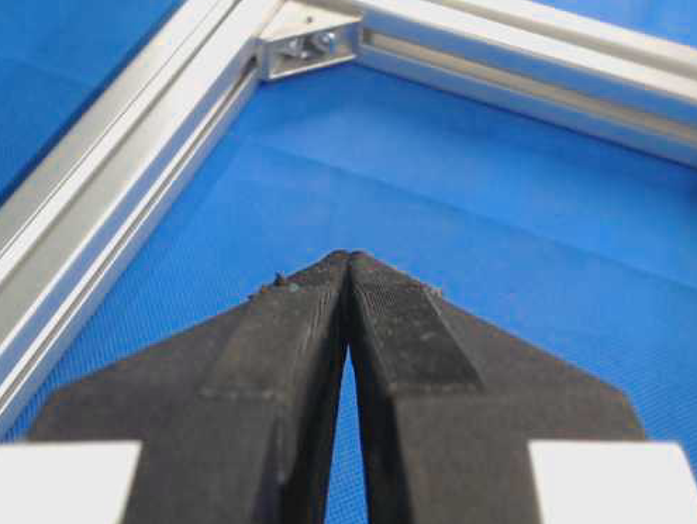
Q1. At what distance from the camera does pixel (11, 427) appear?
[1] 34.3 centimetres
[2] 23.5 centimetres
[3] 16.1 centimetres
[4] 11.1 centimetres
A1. 2

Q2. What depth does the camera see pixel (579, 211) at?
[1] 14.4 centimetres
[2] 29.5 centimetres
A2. 2

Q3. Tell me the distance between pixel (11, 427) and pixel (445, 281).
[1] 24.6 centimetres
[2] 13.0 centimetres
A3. 2

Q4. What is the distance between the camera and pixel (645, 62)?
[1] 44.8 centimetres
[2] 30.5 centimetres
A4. 2

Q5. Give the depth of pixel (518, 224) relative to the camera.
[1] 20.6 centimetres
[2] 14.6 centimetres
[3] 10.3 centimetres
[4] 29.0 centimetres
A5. 4

